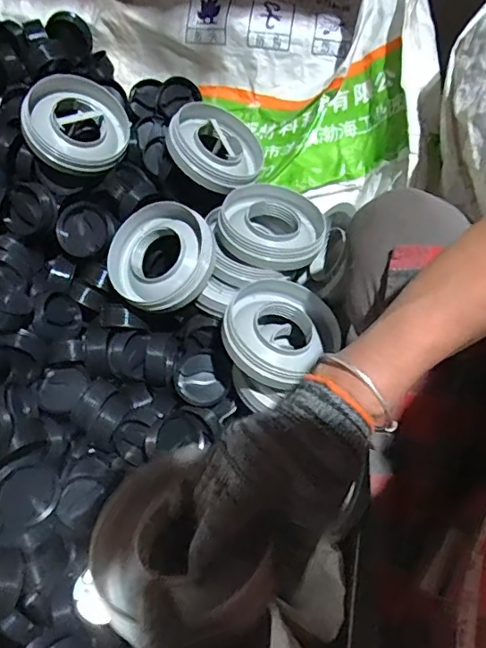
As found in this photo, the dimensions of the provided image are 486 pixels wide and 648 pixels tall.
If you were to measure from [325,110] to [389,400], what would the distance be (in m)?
0.539

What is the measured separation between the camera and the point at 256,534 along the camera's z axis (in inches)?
12.23

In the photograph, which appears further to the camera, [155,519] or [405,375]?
[155,519]

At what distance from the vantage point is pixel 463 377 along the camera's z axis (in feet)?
1.393

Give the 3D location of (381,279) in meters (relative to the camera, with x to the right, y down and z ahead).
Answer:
(0.130, -0.041, 0.486)

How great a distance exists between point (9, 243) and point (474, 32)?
0.578 metres

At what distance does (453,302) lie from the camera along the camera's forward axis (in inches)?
13.29

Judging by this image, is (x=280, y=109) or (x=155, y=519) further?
(x=280, y=109)

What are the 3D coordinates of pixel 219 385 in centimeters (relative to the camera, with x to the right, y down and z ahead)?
(-2.9, 7.6, 64.5)

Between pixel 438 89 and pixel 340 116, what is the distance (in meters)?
0.141

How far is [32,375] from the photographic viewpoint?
0.649 meters

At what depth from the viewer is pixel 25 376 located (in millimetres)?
644

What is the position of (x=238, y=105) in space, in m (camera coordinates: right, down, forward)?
(-0.006, -0.341, 0.812)

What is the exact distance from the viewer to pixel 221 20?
30.41 inches

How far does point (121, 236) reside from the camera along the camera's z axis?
2.065ft

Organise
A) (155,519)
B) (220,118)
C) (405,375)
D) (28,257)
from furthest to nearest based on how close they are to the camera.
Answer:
1. (220,118)
2. (28,257)
3. (155,519)
4. (405,375)

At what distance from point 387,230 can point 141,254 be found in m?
0.304

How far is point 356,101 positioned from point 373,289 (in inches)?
14.70

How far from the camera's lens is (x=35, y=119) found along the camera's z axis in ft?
2.153

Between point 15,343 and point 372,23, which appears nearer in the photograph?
point 15,343

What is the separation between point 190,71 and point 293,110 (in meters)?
0.178

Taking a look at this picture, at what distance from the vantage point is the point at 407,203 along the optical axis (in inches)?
18.92

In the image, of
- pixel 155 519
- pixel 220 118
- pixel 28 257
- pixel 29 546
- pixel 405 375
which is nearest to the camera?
pixel 405 375
